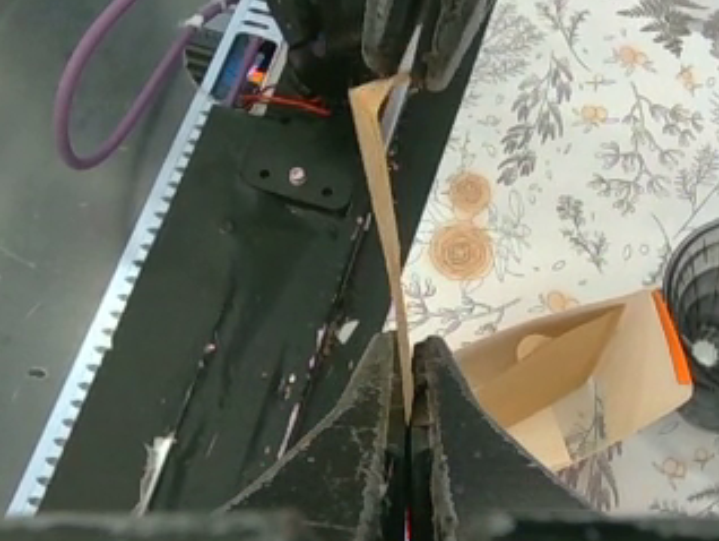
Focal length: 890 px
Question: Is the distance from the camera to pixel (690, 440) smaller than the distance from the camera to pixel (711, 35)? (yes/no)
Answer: Yes.

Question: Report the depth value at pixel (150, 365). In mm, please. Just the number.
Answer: 508

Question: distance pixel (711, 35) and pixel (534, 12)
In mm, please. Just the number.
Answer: 128

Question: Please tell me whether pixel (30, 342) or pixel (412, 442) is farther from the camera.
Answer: pixel (30, 342)

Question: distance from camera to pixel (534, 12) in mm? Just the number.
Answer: 614

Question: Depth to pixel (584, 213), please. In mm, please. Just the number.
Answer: 555

